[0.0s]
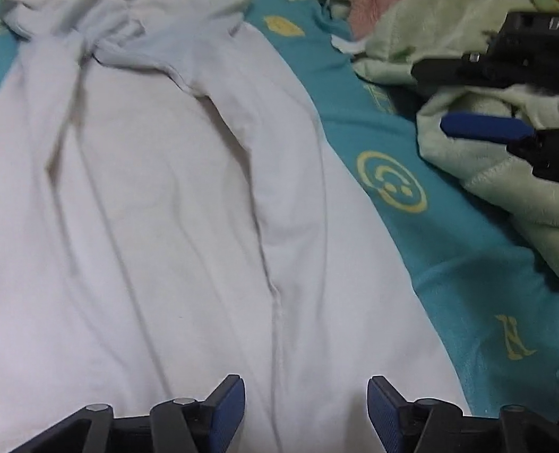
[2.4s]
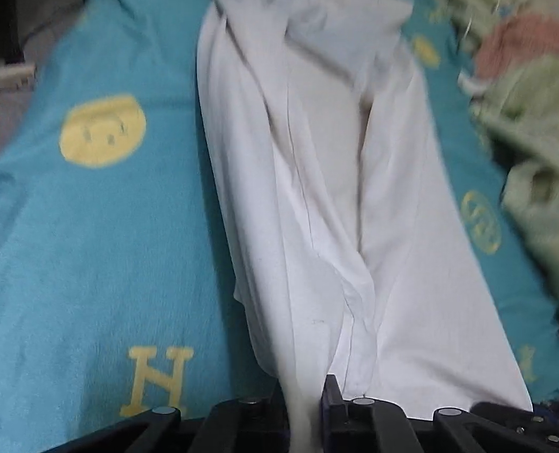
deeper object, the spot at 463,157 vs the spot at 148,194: The spot at 463,157.
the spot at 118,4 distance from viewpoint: 0.409 m.
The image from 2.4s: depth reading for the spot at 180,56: 0.374 m.
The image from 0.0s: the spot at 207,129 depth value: 0.309 m.
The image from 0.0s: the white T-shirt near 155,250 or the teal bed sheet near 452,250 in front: The white T-shirt.
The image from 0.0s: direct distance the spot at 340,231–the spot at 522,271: 0.216 m.
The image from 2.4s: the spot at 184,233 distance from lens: 0.293 m.
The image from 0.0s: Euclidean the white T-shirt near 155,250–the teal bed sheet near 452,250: 0.237 m.
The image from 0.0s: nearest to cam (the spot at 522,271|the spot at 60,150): The spot at 60,150.
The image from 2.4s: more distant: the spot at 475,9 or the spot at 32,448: The spot at 475,9.
